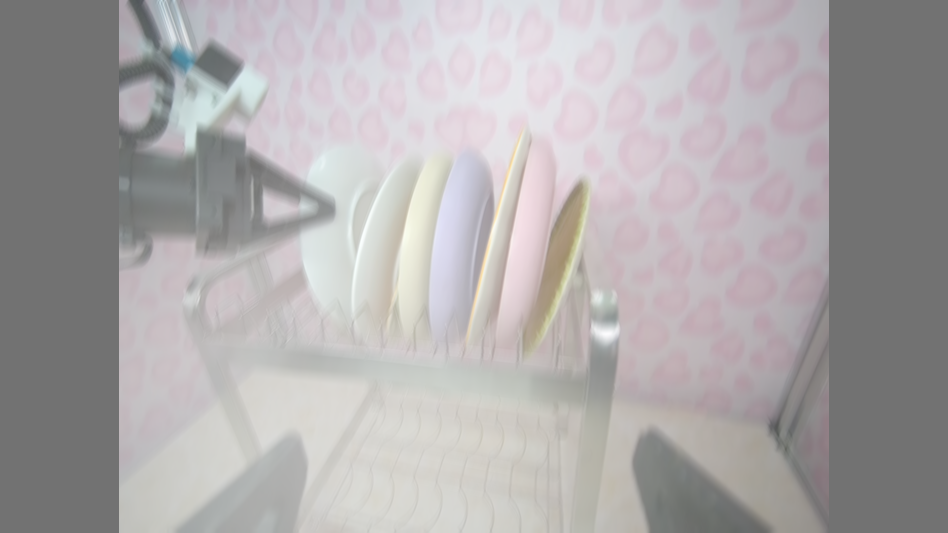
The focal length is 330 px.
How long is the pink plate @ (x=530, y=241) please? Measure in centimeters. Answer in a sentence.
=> Along its longest axis, the pink plate @ (x=530, y=241) measures 16.7 cm.
